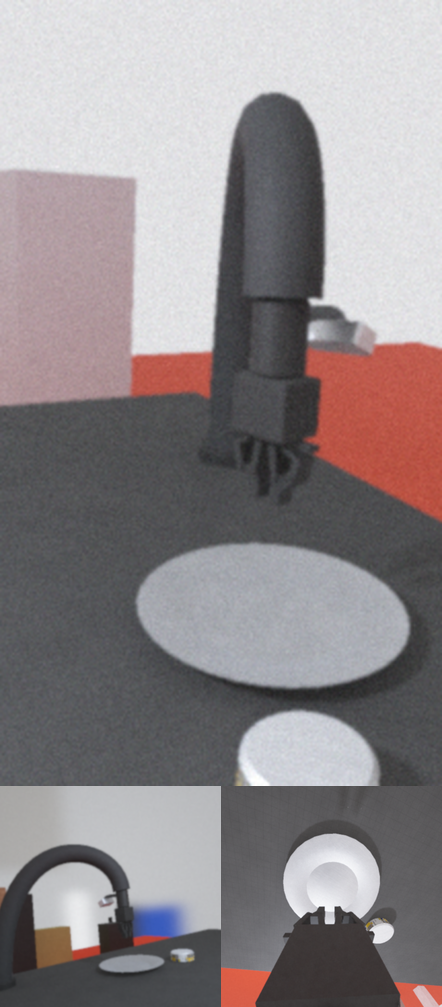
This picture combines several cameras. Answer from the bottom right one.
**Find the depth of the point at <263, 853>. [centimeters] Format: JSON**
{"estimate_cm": 21.1}

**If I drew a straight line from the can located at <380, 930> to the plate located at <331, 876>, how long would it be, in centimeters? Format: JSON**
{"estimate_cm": 21.4}

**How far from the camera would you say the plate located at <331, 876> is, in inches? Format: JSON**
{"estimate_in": 9.1}

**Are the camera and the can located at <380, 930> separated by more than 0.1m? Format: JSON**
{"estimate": true}

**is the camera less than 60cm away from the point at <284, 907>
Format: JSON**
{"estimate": true}

